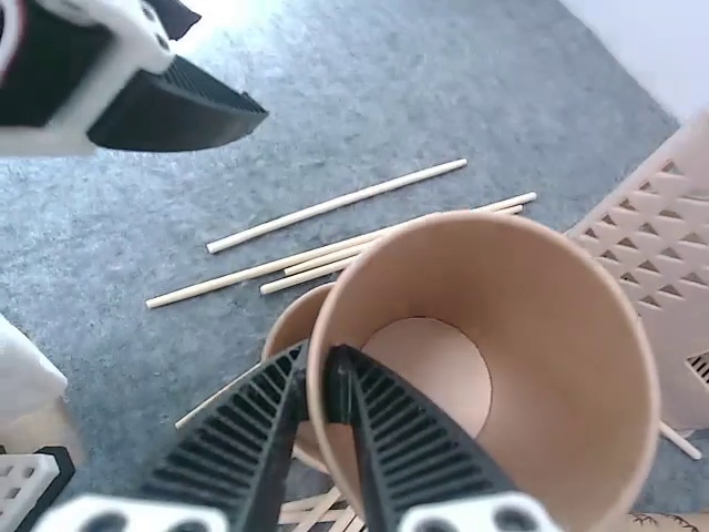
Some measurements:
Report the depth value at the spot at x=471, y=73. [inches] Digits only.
16.1

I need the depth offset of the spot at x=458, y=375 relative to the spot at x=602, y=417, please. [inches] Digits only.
2.8

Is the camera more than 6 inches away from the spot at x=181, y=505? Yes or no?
no

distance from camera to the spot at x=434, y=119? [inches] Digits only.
15.0

